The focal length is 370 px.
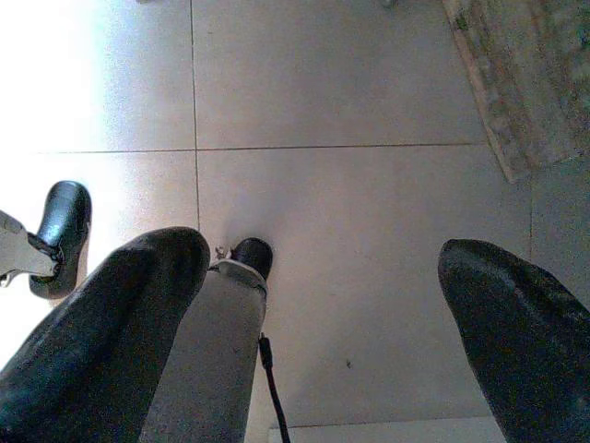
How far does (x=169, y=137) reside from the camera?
1.965 ft

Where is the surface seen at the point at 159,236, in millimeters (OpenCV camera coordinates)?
(-32, 5, 87)

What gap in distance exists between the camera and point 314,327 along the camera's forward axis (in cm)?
62.9

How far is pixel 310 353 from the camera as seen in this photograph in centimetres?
63.1

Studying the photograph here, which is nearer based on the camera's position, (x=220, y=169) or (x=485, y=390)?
(x=485, y=390)

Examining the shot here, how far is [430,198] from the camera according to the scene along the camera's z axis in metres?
0.627

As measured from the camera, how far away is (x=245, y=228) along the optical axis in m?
0.615

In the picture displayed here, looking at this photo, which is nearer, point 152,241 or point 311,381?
point 152,241

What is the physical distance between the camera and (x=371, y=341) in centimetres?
63.3

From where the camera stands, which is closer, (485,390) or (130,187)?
(485,390)

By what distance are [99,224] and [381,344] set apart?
507 mm

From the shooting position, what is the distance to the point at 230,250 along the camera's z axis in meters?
0.613

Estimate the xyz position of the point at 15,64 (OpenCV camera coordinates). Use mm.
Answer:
(-438, -239, 584)

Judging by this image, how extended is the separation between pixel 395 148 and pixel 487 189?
17.6 cm

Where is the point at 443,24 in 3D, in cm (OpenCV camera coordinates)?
(24.0, -31.1, 60.2)

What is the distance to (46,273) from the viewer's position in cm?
56.0

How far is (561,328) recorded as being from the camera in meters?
0.062

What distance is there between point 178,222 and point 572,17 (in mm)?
710

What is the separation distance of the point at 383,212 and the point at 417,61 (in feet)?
0.824

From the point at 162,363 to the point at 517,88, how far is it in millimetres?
703

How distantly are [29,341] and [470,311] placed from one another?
87 millimetres
